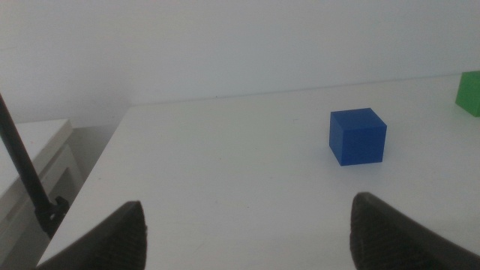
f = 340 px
Which way is the blue cube from the gripper, left or right?
right

Side offset from my fingertips to the thin dark rod in centimeters? Leave out the unit. Positive means left.
27.5

How far does the TCP still need to travel forward to reach the level of the thin dark rod in centimeters? Leave out the unit.
27.8

What's the approach-axis offset to the blue cube from the fingertips in centimeters? Leave out the unit.
25.7

